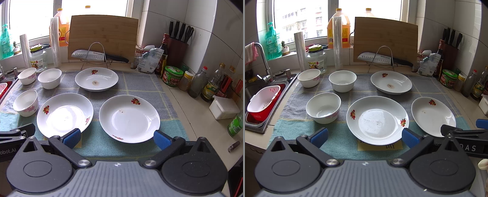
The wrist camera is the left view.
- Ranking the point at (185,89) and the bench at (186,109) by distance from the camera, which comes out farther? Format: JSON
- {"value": "point at (185,89)"}
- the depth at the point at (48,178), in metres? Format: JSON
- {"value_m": 0.038}
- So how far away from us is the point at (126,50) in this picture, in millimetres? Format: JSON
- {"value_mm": 545}
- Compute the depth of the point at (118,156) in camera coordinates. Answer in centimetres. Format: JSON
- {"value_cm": 29.1}
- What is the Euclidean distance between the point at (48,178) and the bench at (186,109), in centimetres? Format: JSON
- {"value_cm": 52.7}
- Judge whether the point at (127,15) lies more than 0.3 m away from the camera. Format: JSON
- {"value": true}
